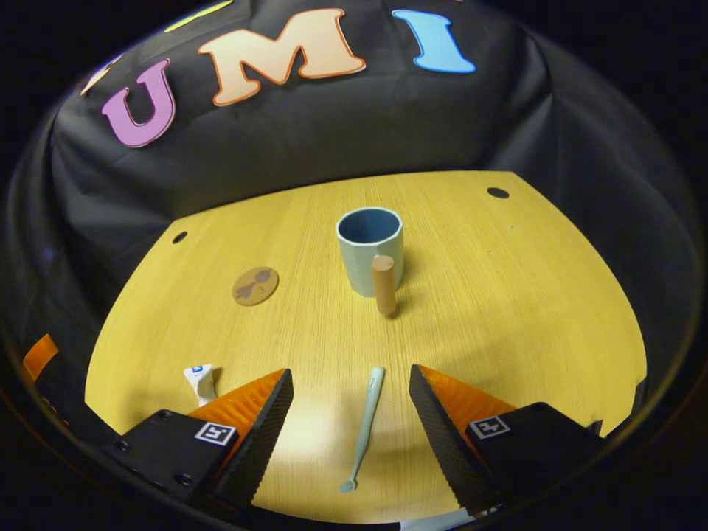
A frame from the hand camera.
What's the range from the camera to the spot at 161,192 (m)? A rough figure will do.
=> 0.53 metres
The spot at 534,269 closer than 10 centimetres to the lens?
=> Nope
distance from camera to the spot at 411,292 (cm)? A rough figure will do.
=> 31 centimetres
